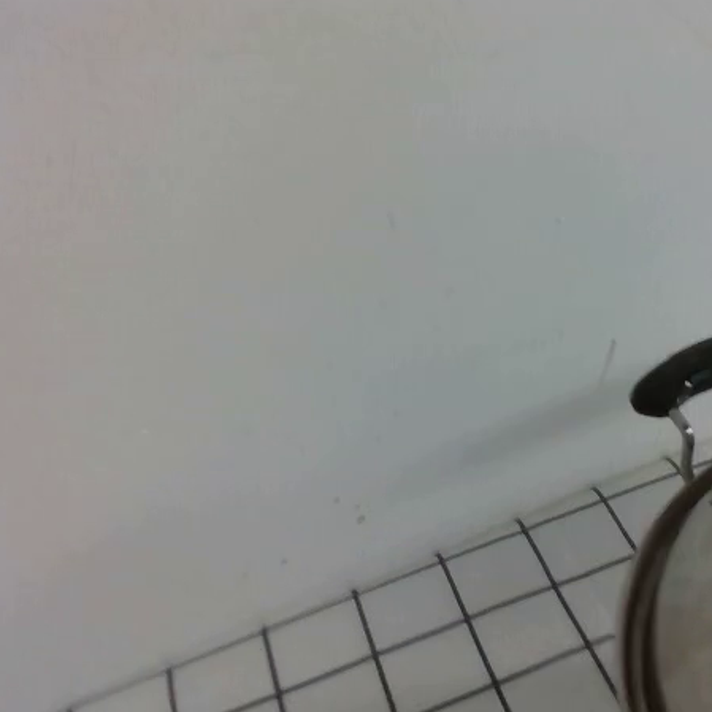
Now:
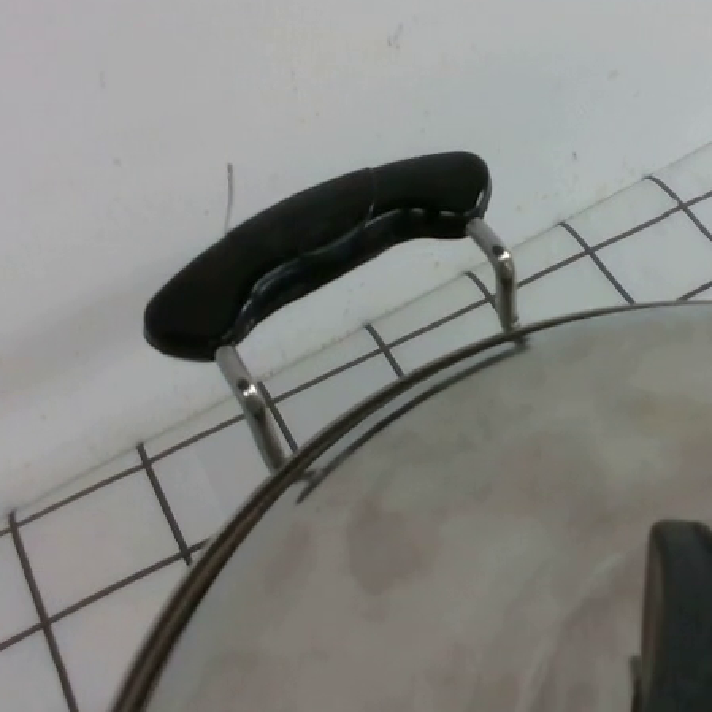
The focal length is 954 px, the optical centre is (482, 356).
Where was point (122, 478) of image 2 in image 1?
[509, 537]
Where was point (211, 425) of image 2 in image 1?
[566, 509]
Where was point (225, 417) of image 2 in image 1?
[575, 505]
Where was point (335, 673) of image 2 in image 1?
out of view
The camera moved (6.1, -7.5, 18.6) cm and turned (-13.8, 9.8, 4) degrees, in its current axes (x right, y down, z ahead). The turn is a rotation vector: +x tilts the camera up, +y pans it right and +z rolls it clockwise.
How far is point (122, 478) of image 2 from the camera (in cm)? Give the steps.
Match in image 1: (509, 537)
Lens distortion: small
Corrected for the turn = (509, 537) rotated by (13.8, -9.8, -4) degrees = (350, 309)
Parallax in x = 350 - 122 = 228 px
Pixels from centre = 350 - 482 = -132 px
Depth = (focal length * move right - pixels from centre * move ahead) / parallax = (954 * 6.1 - (-132) * 18.6) / 228 = (5819.4 - (-2455.2)) / 228 = 8274.6 / 228 = 36.3 cm
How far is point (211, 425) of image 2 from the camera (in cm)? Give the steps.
Match in image 1: (566, 509)
Lens distortion: small
Corrected for the turn = (566, 509) rotated by (13.8, -9.8, -4) degrees = (404, 277)
Parallax in x = 404 - 211 = 193 px
Pixels from centre = 404 - 482 = -78 px
Depth = (focal length * move right - pixels from centre * move ahead) / parallax = (954 * 6.1 - (-78) * 18.6) / 193 = (5819.4 - (-1450.8)) / 193 = 7270.2 / 193 = 37.7 cm
